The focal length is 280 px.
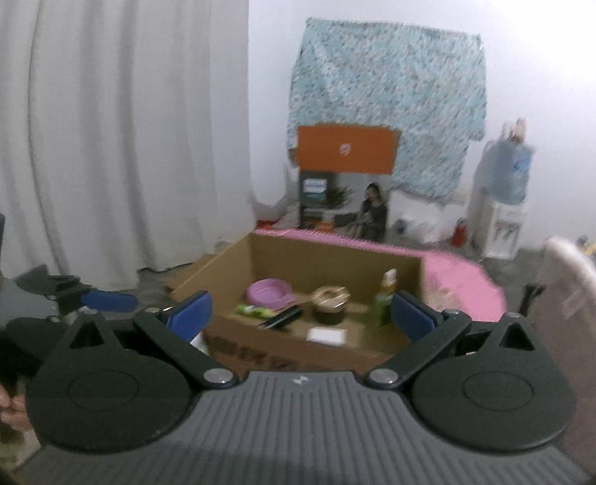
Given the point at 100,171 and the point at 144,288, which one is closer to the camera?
the point at 100,171

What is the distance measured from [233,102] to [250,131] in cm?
21.0

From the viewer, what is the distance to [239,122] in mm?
1550

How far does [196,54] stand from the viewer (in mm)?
1251

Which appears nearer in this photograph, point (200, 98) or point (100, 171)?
point (100, 171)

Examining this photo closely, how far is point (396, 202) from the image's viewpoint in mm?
1941

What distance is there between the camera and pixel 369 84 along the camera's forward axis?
65.38 inches

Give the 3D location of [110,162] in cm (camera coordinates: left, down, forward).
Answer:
(86.8, -35.7, 104.2)

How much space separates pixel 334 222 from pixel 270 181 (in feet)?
2.439

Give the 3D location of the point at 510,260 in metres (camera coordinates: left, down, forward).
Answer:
(-1.456, 0.138, 1.521)

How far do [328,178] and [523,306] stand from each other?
3.231ft

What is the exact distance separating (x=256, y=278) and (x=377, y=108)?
5.388 ft

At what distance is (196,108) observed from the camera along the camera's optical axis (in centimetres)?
141.1

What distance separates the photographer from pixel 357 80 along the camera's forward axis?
168.7 centimetres

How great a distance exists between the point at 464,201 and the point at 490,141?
1.536 ft

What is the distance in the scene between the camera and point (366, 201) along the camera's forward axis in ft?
4.188

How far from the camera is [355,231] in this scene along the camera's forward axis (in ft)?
4.435

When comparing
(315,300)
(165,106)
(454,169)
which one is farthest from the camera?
(454,169)

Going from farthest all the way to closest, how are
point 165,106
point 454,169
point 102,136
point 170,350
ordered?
point 454,169
point 165,106
point 102,136
point 170,350

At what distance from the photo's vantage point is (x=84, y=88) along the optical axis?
0.782m

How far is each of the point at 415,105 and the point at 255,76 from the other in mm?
1064

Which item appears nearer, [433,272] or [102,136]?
[433,272]

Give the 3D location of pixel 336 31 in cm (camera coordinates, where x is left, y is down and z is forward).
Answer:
(-27.3, -151.7, 158.4)
